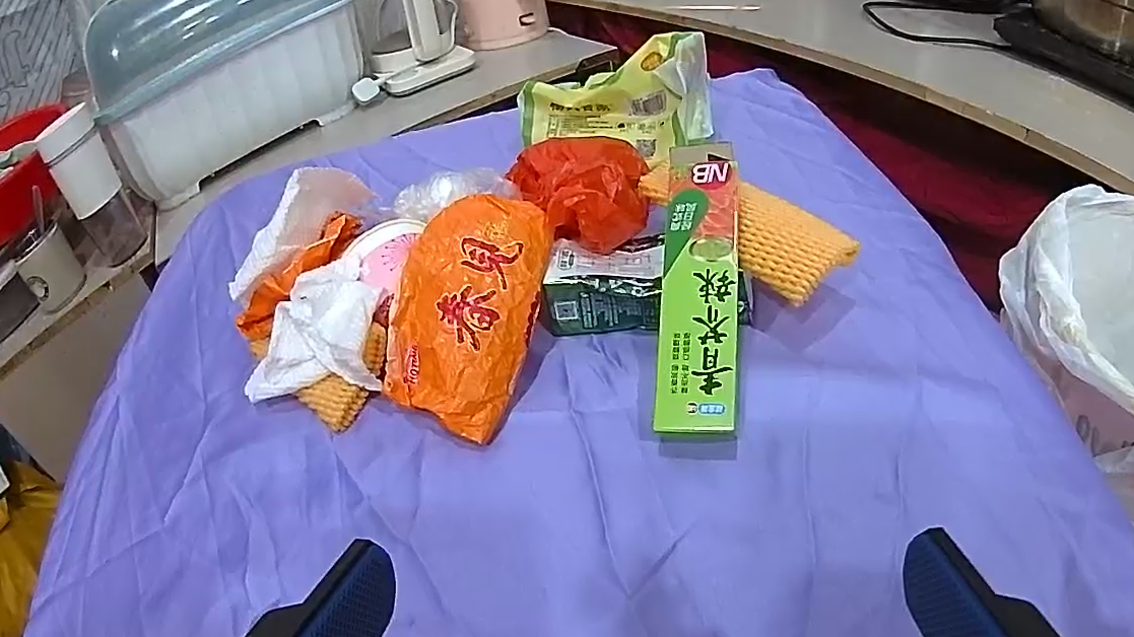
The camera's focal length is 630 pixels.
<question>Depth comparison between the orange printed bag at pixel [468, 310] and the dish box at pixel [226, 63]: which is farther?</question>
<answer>The dish box.</answer>
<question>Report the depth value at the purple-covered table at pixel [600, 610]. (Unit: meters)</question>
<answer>0.254 meters.</answer>
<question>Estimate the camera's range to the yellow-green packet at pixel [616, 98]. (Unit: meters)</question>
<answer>0.468 meters.</answer>
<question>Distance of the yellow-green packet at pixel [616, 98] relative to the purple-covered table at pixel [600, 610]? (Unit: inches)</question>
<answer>15.0 inches.</answer>
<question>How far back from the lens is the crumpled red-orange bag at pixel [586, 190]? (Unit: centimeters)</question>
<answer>33.5 centimeters.</answer>
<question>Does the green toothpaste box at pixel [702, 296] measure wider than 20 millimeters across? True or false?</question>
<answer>True.</answer>
